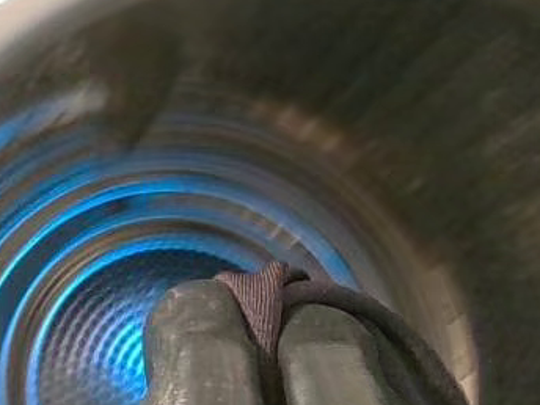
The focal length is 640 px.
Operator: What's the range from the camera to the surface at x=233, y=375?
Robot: Maybe 2.5 in.
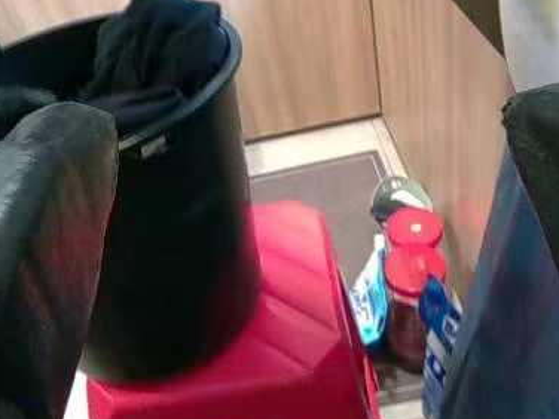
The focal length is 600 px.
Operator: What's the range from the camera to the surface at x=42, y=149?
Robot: Maybe 2.9 in.
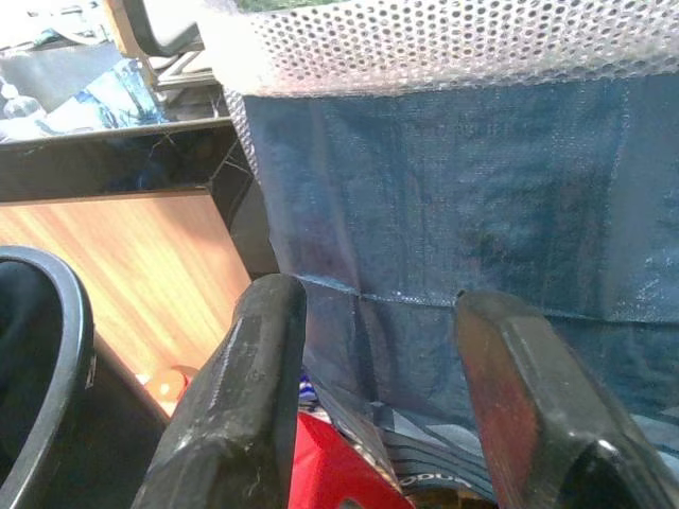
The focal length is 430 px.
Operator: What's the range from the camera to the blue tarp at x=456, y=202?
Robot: Maybe 13.4 in.
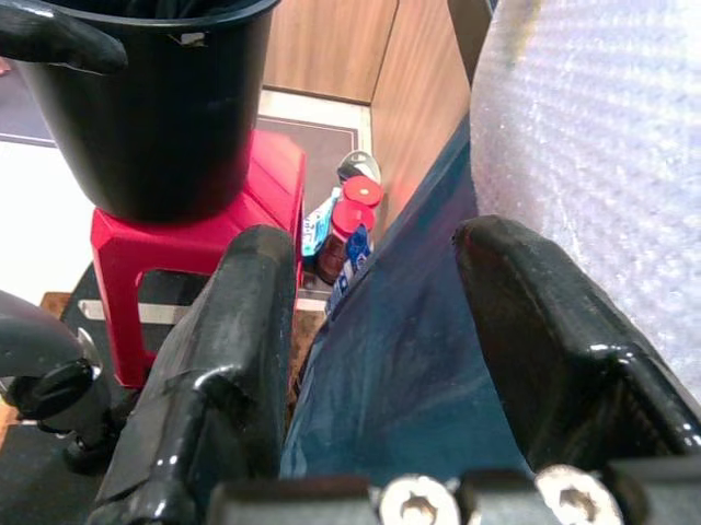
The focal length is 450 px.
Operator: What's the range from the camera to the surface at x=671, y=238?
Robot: Maybe 5.2 in.
